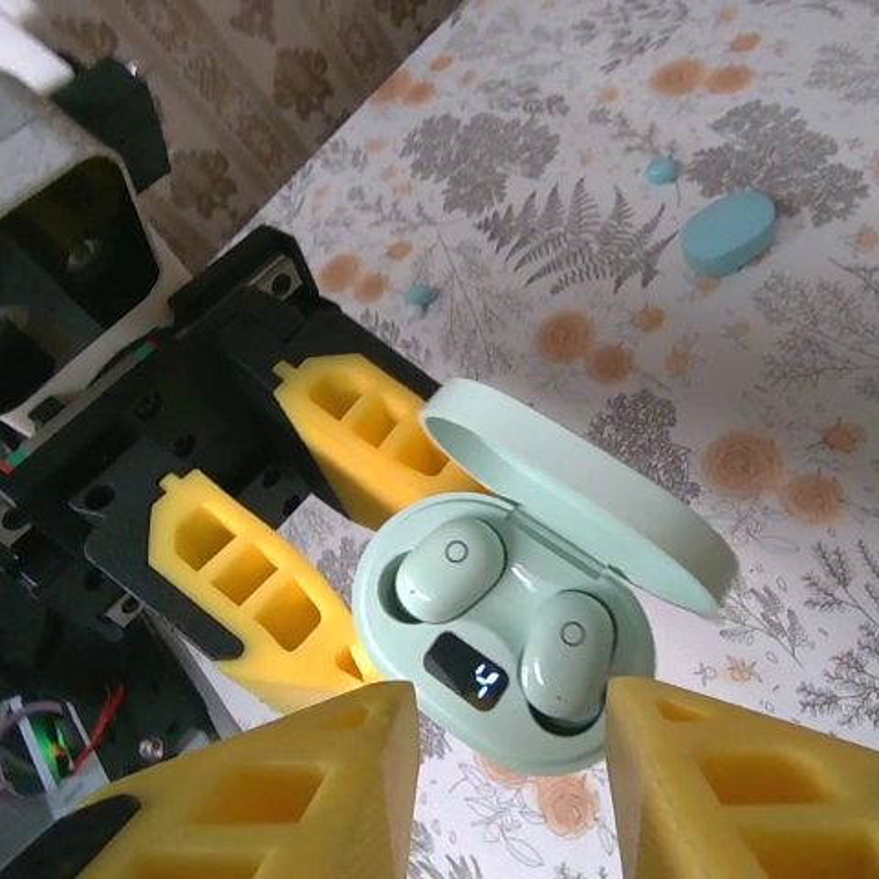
Q1. Which side should the gripper move toward to increase its distance from the teal-blue oval case located at (727, 233)?
A1. Left.

Q2. To avoid a collision with the teal case located at (610, 517), should the gripper sidestep left or right?
A2. Left.

Q3. Within the camera frame, is the earbud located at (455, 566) situated up or down from the teal-blue oval case located at (727, 233)?
A3. Down.

